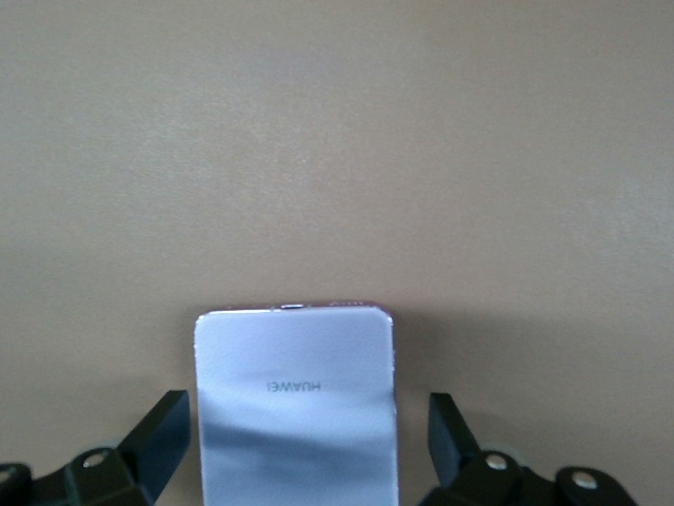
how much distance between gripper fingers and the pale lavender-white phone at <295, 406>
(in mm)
15
